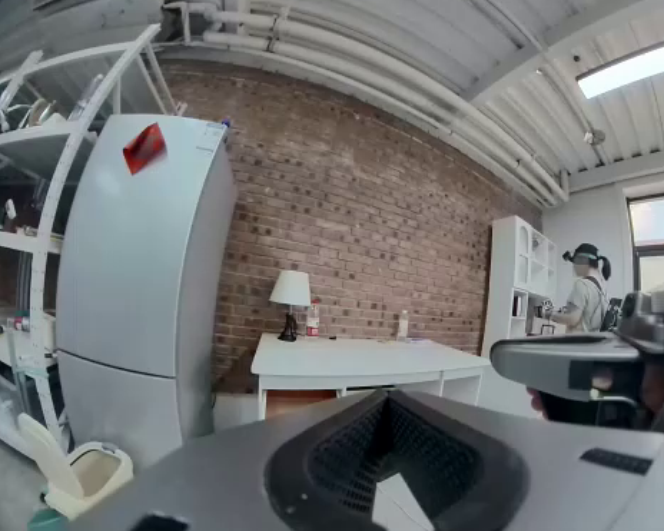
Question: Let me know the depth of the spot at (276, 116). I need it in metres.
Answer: 1.34 m

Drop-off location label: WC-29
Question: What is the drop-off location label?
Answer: The drop-off location label is WC-29.

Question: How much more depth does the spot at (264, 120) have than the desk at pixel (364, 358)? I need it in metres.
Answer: 0.40 m

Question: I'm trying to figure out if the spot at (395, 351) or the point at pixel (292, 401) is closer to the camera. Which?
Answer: the point at pixel (292, 401)

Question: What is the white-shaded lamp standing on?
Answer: The lamp is standing on the white desk against the brick wall.

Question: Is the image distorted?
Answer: Yes, the wide-angle view visibly bends straight lines such as the fridge edges and ceiling pipes.

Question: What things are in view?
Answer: Fridge, lamp, white desk, bottles, shelves, trash bin, person

